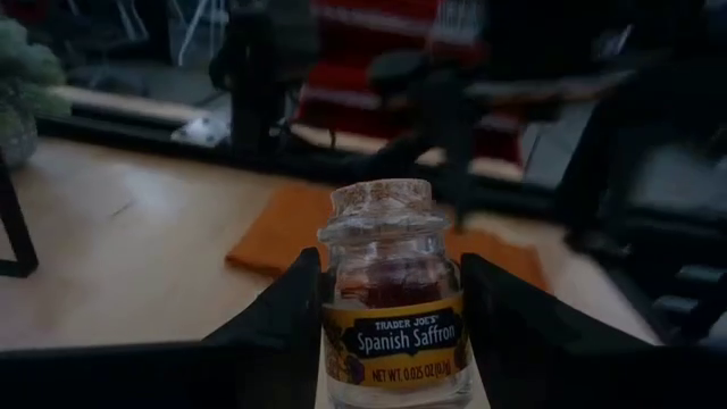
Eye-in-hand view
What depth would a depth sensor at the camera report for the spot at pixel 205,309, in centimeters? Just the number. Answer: 21.7
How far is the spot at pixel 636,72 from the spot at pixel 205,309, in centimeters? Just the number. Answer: 26.0
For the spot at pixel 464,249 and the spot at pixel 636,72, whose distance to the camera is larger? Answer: spot at pixel 464,249
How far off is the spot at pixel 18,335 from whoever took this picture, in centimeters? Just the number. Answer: 18.4
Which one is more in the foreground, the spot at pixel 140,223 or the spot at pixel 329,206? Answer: spot at pixel 140,223
